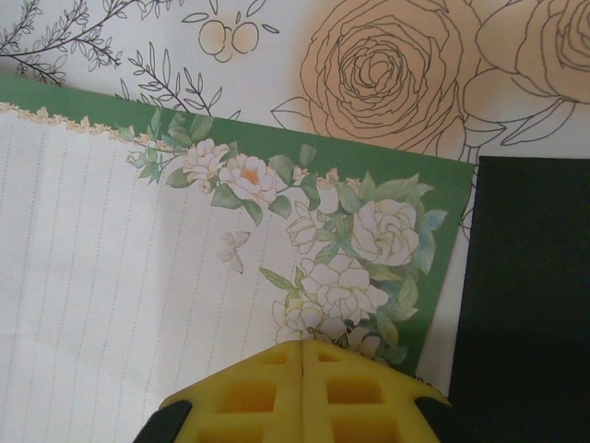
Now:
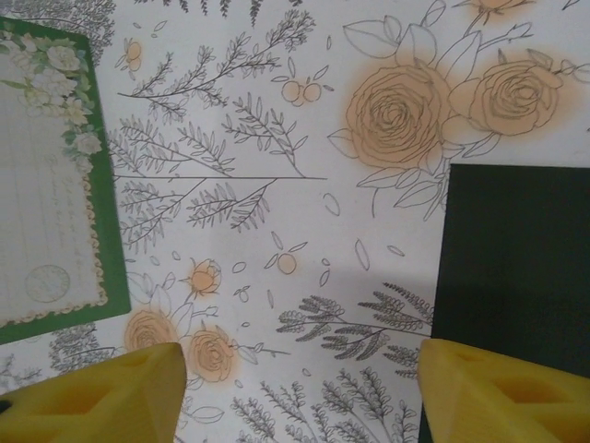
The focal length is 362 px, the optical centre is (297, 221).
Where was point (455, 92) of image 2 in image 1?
[490, 26]
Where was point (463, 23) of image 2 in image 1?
out of view
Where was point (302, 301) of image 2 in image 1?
hidden
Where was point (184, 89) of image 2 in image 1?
[60, 40]
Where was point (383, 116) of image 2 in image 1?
[360, 75]
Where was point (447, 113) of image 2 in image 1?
[474, 65]
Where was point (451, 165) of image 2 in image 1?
[480, 159]
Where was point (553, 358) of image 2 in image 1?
out of view
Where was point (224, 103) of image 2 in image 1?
[116, 62]
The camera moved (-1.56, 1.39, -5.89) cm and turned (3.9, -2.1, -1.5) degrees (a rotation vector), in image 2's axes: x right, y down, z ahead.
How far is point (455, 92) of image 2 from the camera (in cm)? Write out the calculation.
In image 1: (490, 26)
Lens distortion: small
Corrected for the turn = (490, 26) rotated by (-3.9, 2.1, 1.5) degrees = (505, 58)
Disparity in x = 505 - 455 = 50 px
Pixels from centre = 505 - 297 = 208 px
Depth = (focal length · move right - pixels from centre · move ahead) / disparity = (362 · (-1.56) - 208 · (-5.89)) / 50 = (-564.72 - (-1225.12)) / 50 = 660.4 / 50 = 13.2 cm
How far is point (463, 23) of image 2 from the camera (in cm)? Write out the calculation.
In image 1: out of view, so can't triangulate
Depth ≈ 13.2 cm
